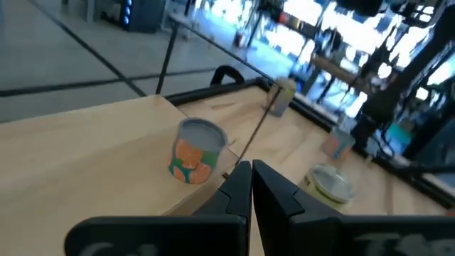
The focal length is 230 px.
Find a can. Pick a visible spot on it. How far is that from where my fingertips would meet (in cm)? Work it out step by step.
Where the fingertips would meet: at (251, 170), depth ≈ 11.0 cm
Can: at (201, 139), depth ≈ 28.1 cm
Forward = object depth - fingertip depth = 28.1 - 11.0 = 17.1 cm
Right of the fingertips ≈ -4.4 cm
Down from the fingertips ≈ -0.8 cm
Straight-line distance = √(forward² + right² + down²) = √(17.1² + (-4.4)² + (-0.8)²) = 17.7 cm
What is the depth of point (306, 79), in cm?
268.8
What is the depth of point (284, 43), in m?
3.801
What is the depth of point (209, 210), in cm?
6.1
